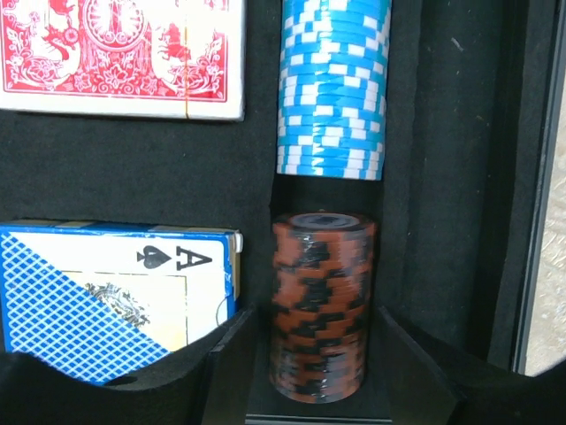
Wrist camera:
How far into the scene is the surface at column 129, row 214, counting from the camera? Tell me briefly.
Estimated at 0.156 metres.

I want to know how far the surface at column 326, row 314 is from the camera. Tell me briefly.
About 0.130 metres from the camera.

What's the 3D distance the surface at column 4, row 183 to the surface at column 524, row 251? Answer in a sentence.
I'd say 0.207 metres.

